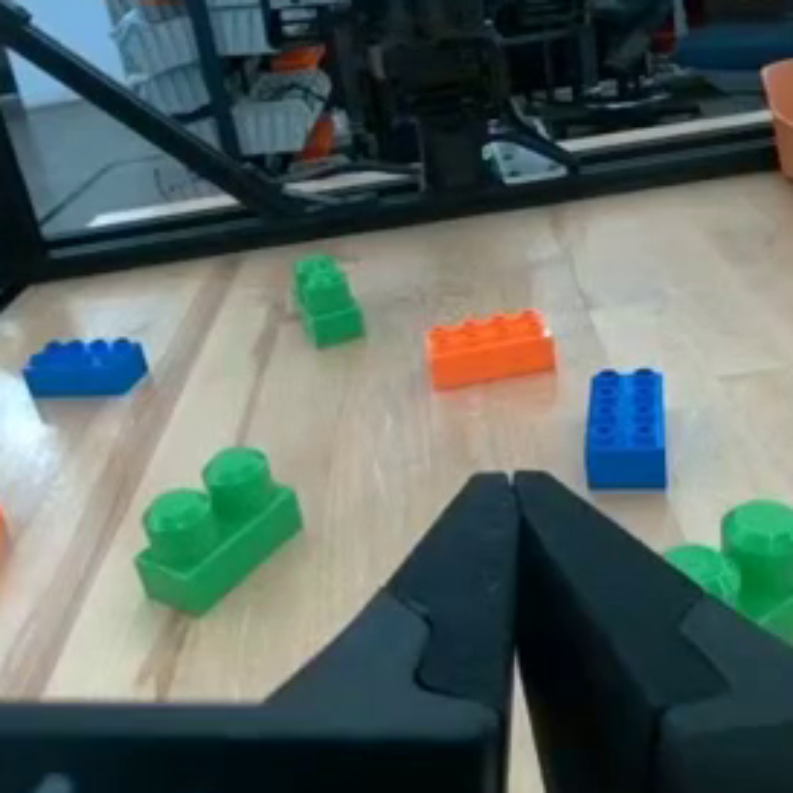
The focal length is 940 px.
Question: Would a 20 millimetres slot accommodate the blue studded plastic brick located at (x=625, y=428) widthwise?
1) Yes
2) No
Answer: 2

Question: Estimate the camera's range to the blue studded plastic brick located at (x=625, y=428).
1) 259 millimetres
2) 575 millimetres
3) 386 millimetres
Answer: 3

